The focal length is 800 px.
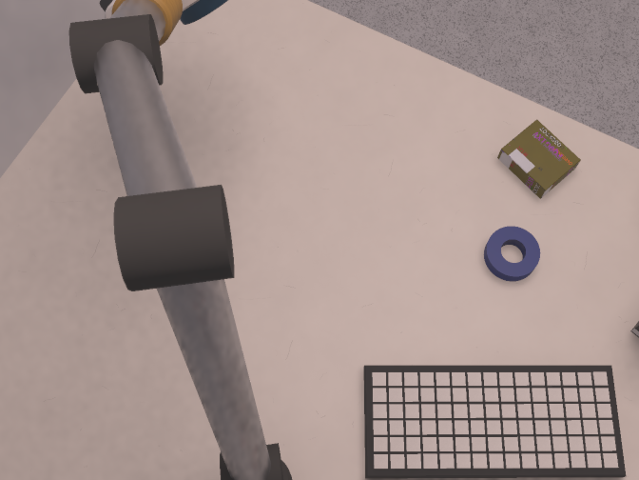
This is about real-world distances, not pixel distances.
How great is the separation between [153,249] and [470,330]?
63.8 centimetres

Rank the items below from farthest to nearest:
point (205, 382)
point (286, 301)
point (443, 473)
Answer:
1. point (286, 301)
2. point (443, 473)
3. point (205, 382)

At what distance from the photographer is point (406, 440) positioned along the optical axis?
3.033ft

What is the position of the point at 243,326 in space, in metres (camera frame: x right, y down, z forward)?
(-0.093, 0.106, 0.993)

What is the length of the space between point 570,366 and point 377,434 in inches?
9.82

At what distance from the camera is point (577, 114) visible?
207.7cm

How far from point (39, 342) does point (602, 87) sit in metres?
1.654

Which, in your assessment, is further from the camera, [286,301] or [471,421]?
[286,301]

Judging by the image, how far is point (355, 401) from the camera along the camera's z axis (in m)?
0.958

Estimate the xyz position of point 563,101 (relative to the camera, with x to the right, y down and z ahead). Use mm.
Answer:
(643, -365, 2092)

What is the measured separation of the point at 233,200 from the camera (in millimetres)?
1056

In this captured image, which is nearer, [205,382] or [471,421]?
[205,382]

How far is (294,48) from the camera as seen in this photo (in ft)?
3.751

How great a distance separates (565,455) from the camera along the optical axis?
3.008ft

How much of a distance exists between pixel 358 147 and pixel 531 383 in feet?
1.254

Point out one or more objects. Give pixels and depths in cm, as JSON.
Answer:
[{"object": "keyboard", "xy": [492, 422], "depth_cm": 93.1}]

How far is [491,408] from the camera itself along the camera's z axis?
0.937 meters

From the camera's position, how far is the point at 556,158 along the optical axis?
41.22 inches
